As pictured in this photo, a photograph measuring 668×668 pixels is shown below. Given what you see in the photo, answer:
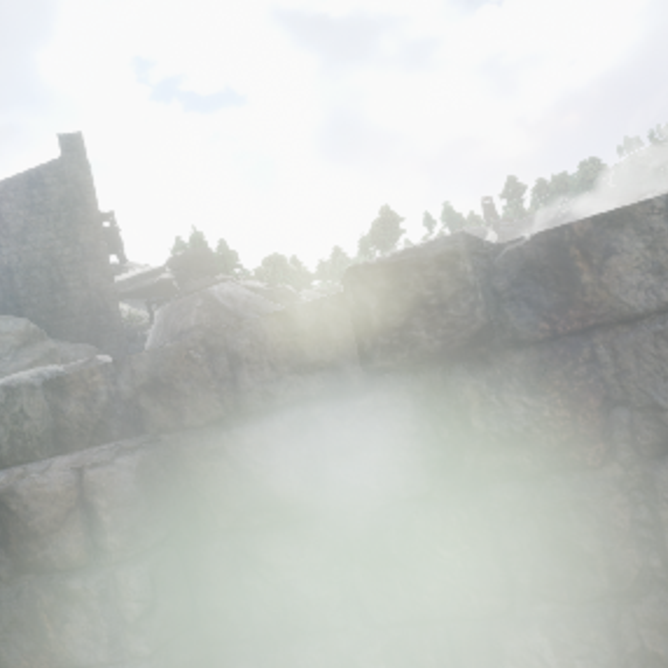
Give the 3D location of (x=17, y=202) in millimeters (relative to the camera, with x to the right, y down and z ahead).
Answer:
(-16858, -6917, 40111)

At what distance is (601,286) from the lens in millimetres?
2247

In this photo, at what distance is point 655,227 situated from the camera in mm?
2191

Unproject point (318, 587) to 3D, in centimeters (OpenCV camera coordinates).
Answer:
(-6, 91, 263)

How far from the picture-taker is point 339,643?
8.58 feet

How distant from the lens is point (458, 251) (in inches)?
93.8

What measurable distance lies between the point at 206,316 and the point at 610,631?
175 cm

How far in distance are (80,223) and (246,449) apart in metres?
40.6

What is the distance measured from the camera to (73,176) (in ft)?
133

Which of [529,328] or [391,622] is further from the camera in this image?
[391,622]

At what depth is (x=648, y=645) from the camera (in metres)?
2.24

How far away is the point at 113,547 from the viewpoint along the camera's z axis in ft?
8.42

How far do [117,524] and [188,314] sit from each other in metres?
0.82

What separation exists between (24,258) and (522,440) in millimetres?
41486

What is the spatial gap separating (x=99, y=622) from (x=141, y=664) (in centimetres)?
21

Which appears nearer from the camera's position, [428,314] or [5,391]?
[428,314]

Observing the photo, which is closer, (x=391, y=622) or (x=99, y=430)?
(x=391, y=622)

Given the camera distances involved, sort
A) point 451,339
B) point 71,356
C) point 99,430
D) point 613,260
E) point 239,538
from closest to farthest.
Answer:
point 613,260 < point 451,339 < point 239,538 < point 99,430 < point 71,356

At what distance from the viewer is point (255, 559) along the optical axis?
2714mm

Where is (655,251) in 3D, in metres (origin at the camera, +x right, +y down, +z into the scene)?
(0.94, -0.24, 2.19)

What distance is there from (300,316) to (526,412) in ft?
2.71

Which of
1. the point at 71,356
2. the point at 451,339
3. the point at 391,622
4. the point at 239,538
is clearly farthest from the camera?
the point at 71,356

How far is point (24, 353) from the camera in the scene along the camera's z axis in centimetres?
3352
